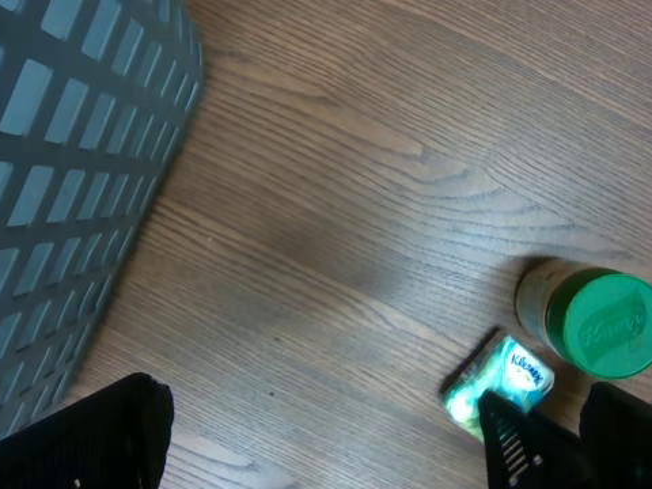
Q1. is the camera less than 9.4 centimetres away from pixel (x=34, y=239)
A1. No.

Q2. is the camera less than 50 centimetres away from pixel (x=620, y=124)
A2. Yes.

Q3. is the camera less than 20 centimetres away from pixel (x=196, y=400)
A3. No.

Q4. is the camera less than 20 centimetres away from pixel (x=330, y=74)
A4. No.

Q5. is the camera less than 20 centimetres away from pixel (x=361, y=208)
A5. No.

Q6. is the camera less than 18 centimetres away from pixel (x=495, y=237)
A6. No.

